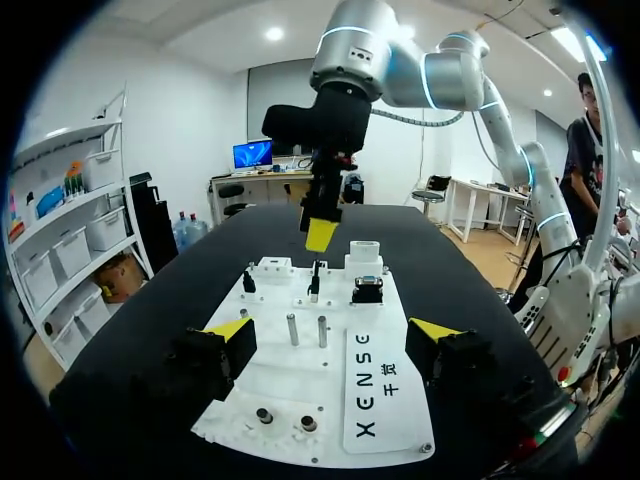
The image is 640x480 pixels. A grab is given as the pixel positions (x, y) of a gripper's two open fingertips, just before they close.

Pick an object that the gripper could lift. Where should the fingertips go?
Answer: [[300, 298], [327, 297]]

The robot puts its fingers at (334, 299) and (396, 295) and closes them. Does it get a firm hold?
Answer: Yes

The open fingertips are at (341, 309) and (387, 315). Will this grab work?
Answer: No

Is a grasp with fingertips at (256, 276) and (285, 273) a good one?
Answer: No

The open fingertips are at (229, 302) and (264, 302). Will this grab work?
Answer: No

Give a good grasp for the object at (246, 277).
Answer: [[244, 301], [255, 283]]

